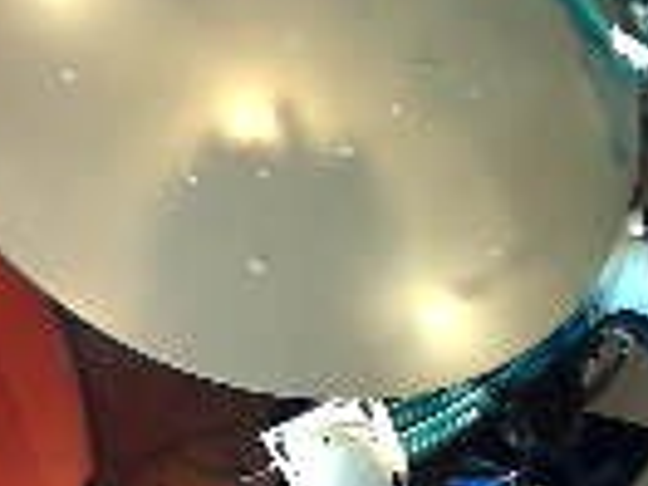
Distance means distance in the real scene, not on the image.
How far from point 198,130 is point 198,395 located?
93.9cm

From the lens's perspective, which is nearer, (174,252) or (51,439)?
(174,252)

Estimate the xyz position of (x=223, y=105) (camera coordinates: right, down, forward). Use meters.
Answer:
(-0.070, -0.108, 0.282)

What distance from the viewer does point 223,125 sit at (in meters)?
0.284

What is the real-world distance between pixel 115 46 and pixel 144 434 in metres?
1.132

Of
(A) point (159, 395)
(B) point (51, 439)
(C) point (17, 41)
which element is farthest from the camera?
(A) point (159, 395)

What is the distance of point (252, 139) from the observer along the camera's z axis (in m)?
0.291

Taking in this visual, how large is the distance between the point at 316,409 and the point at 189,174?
0.922 feet

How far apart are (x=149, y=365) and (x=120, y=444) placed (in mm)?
331

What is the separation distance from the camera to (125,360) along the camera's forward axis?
3.078 feet

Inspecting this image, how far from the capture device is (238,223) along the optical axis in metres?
0.296

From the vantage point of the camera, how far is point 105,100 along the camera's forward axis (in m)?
0.256

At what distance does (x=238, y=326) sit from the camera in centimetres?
30.6

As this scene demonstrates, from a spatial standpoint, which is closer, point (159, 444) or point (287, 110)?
point (287, 110)

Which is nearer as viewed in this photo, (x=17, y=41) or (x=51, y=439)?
(x=17, y=41)

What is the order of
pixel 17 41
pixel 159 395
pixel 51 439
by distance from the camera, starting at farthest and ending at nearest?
pixel 159 395, pixel 51 439, pixel 17 41

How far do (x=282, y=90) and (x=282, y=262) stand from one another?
0.134 m

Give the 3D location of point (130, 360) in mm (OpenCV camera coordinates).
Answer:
(-531, 352, 942)

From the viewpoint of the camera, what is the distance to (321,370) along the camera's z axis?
32.9 cm

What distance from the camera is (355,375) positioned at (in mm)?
337

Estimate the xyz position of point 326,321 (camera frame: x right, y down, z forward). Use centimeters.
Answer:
(0.4, 6.4, 32.4)

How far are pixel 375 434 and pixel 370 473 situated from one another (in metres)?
0.061

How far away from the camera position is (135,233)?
0.275m
